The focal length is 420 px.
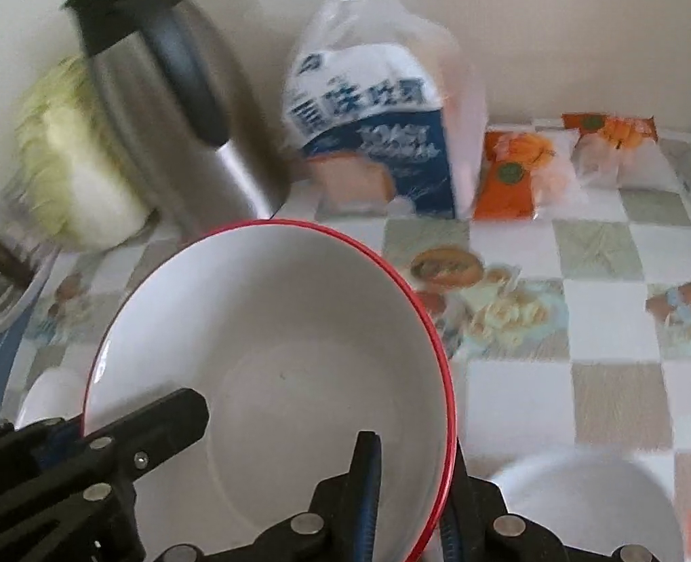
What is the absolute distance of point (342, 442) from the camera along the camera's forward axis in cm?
14.2

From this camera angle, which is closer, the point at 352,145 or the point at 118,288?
the point at 352,145

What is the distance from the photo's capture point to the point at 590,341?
0.770 ft

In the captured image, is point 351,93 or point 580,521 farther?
point 351,93

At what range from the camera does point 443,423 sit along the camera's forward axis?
0.087m

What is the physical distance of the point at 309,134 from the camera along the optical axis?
0.286 m

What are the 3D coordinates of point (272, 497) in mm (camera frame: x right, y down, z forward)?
(-29, 79, 138)

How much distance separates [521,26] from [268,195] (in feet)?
0.927

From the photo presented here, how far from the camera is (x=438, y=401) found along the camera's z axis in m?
0.093

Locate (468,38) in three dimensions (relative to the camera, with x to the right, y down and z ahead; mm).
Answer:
(105, -233, 333)

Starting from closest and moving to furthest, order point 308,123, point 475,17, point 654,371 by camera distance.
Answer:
point 654,371 → point 308,123 → point 475,17

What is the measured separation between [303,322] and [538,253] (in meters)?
0.207

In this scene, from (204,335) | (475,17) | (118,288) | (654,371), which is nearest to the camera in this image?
(204,335)

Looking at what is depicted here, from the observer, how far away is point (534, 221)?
0.301 meters

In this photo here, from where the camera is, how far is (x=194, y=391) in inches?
5.68

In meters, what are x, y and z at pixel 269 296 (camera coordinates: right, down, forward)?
(-0.027, 0.005, 0.148)

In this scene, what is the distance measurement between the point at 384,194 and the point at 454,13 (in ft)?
0.627

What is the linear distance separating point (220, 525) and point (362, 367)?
3.21 inches

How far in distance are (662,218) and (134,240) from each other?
53.1 centimetres

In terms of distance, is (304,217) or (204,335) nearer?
(204,335)

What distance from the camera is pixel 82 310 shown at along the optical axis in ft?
1.309

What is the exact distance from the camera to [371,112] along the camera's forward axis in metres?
0.255

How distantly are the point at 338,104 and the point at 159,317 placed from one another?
0.184 m
